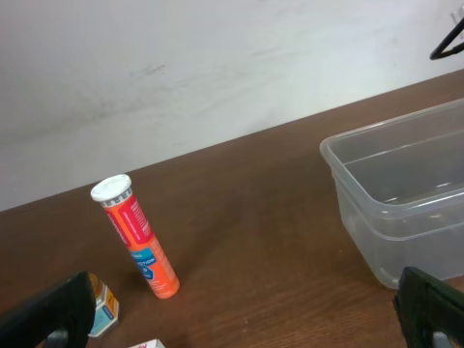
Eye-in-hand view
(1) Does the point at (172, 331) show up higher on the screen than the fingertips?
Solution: No.
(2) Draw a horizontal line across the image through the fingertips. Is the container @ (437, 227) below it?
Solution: No.
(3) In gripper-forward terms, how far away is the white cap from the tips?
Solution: About 162 millimeters.
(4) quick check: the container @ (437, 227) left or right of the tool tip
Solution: Right.
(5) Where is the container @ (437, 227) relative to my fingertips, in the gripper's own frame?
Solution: Right 136 millimeters; down 60 millimeters; forward 114 millimeters.
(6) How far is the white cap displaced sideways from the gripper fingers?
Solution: Left 113 millimeters.
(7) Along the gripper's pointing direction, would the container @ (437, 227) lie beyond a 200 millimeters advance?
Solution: No.
